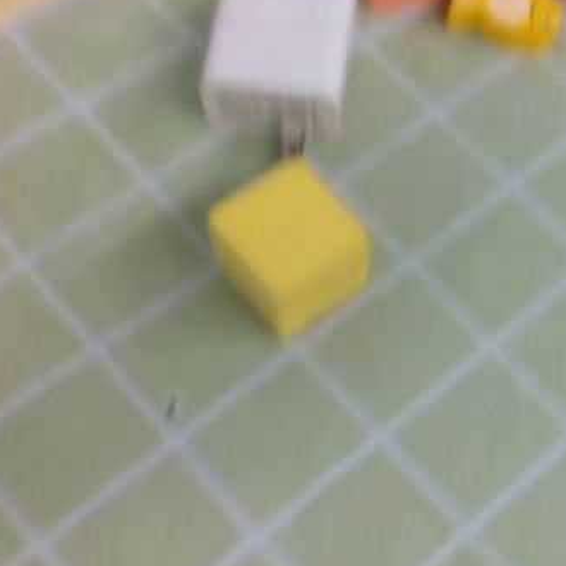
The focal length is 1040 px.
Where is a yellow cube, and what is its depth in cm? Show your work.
Location: (289, 244)
Edge pixels: (247, 183), (333, 305)
Span in pixels = √((333 − 247)² + (305 − 183)²) = 149 px
Actual span ≈ 4.9 cm
Depth = focal length × actual span / span in pixels = 1040 × 4.9 / 149 = 34.2 cm
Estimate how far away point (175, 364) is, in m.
0.339
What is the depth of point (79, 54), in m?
0.389
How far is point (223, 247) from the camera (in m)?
0.334
